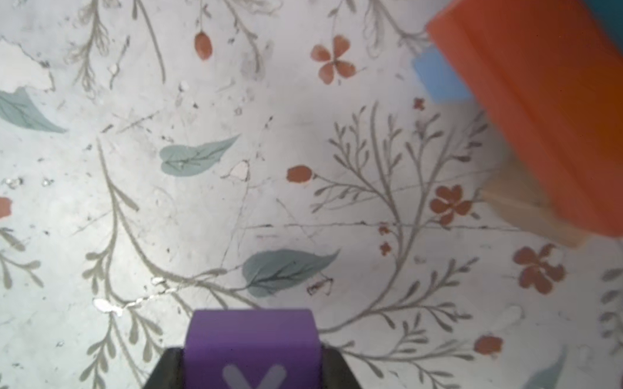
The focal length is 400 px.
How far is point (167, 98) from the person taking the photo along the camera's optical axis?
119 millimetres

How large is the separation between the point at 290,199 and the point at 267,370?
5.4cm

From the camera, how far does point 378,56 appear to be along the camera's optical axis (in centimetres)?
12.7

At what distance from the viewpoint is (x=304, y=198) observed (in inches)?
5.15

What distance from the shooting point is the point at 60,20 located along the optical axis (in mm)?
110

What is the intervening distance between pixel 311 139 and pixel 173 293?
6.6cm

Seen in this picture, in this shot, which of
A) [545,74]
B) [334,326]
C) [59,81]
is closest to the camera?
[545,74]

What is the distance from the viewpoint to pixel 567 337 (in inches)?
5.96

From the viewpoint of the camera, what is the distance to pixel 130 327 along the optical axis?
0.130m

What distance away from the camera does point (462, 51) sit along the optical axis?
9.0 centimetres

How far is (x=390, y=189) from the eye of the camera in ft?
0.441

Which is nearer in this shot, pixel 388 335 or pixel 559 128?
pixel 559 128

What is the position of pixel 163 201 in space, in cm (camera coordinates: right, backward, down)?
(-4.9, -12.4, 0.2)

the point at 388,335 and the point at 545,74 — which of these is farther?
the point at 388,335

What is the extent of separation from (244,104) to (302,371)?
0.073 metres

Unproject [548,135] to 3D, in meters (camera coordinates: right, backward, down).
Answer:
(0.049, -0.091, -0.013)

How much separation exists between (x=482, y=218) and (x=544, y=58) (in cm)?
6.3
